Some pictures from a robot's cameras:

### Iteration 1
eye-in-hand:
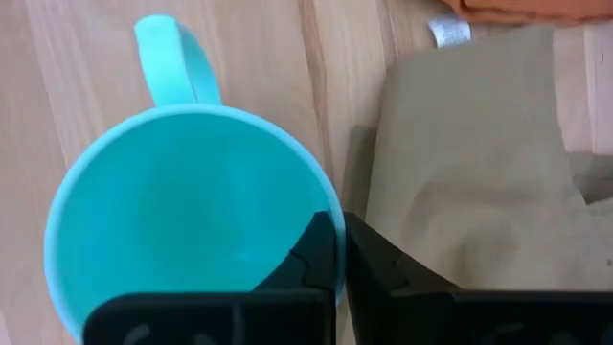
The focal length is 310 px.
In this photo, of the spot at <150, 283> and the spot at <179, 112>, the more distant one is the spot at <150, 283>.
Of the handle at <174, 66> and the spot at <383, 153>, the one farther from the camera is the spot at <383, 153>.

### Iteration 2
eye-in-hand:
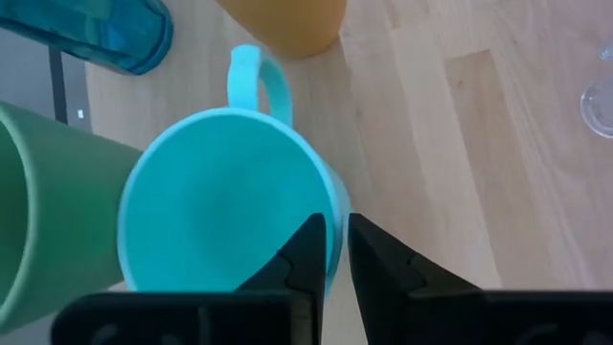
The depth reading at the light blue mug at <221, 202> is 14.9 cm.
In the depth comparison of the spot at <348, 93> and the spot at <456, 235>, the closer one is the spot at <348, 93>.
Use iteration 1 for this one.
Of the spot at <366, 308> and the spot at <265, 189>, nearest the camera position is the spot at <366, 308>.

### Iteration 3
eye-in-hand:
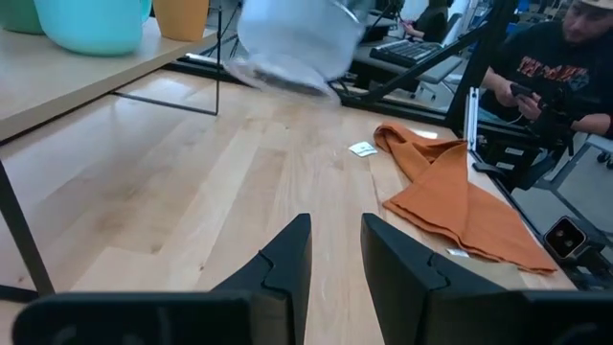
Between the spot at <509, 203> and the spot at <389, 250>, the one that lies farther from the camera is the spot at <509, 203>.
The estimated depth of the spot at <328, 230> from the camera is 36.8 cm.

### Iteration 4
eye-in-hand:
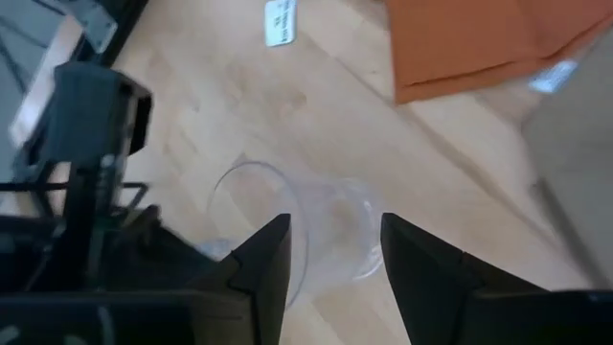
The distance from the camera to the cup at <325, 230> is 28.8 cm.
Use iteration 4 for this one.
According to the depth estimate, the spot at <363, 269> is 28.0 cm from the camera.

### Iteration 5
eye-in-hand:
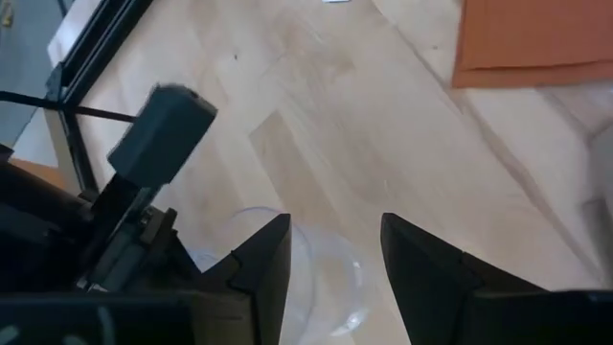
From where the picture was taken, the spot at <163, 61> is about 43.9 cm away.
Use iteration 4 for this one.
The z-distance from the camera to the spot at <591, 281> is 21.2 cm.
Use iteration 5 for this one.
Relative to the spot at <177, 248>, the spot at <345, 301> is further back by 13.5 cm.
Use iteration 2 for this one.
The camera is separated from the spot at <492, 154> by 30.8 cm.
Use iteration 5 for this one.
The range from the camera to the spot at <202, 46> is 40.2 cm.
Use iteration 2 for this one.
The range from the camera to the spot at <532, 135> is 30.2 cm.
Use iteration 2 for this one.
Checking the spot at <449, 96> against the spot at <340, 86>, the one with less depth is the spot at <340, 86>.
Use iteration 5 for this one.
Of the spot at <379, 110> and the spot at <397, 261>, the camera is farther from the spot at <379, 110>.
